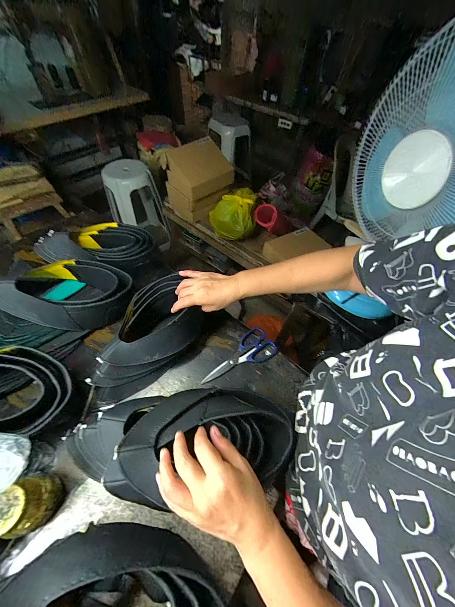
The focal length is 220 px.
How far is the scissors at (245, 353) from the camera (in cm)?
51.0
